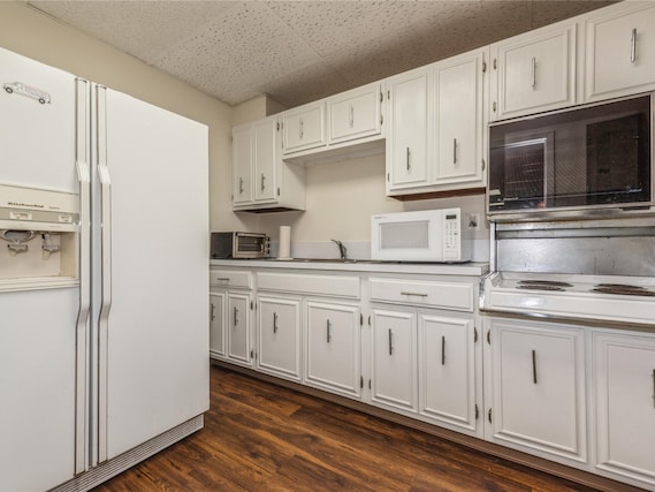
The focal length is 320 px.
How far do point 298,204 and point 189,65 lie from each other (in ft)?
4.58

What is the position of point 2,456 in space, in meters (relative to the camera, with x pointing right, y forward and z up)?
(-1.13, 1.14, -0.73)

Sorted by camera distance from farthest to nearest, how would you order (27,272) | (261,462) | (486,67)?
(486,67) → (261,462) → (27,272)

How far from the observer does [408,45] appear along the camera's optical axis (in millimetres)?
2260

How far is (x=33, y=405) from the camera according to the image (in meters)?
1.21

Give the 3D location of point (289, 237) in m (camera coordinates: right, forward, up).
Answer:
(-0.34, 2.90, 0.07)

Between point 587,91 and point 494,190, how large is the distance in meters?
0.63

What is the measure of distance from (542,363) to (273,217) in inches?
101

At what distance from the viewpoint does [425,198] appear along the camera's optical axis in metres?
2.40

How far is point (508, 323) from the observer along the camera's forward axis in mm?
1525

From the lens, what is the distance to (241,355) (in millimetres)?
2543

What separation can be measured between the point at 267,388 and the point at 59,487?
1243 millimetres

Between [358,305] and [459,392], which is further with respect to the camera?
[358,305]

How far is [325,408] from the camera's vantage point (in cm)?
207

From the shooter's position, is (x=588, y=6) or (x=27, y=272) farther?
(x=588, y=6)

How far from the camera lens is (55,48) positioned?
6.89 feet

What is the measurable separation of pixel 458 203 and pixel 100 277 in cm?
216

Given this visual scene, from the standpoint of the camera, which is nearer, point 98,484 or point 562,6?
point 98,484

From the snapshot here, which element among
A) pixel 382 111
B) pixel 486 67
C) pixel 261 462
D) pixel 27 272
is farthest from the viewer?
pixel 382 111

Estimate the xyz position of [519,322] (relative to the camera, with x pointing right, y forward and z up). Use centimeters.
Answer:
(91, 150, -36)

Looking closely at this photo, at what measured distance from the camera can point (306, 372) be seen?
2.19m

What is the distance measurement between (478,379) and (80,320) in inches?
71.8

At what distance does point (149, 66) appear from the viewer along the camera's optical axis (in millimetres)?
2587
